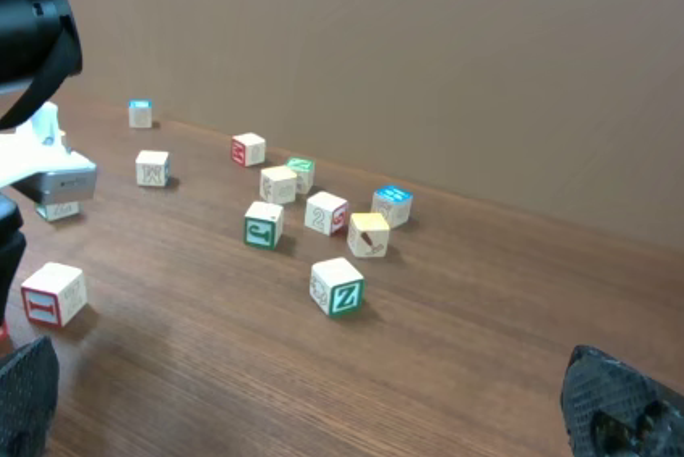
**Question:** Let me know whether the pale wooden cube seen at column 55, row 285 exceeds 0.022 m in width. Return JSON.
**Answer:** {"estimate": true}

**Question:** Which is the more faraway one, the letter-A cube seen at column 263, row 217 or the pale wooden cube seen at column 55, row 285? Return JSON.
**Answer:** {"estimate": "letter-A cube"}

